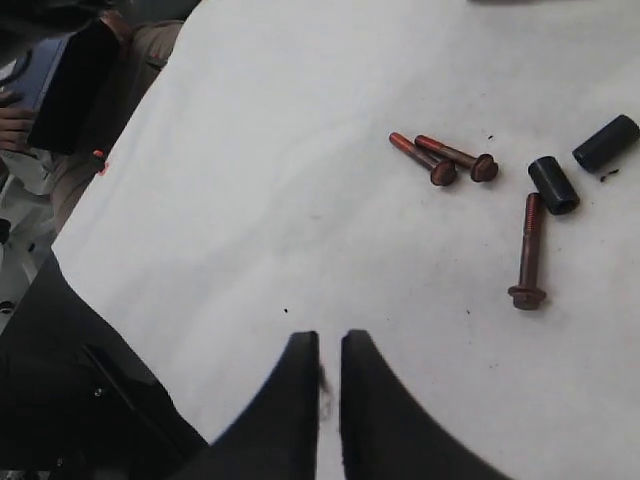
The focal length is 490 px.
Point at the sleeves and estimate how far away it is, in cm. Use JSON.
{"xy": [552, 184], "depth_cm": 29.7}
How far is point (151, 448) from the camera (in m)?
0.423
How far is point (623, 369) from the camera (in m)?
0.256
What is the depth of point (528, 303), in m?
0.283
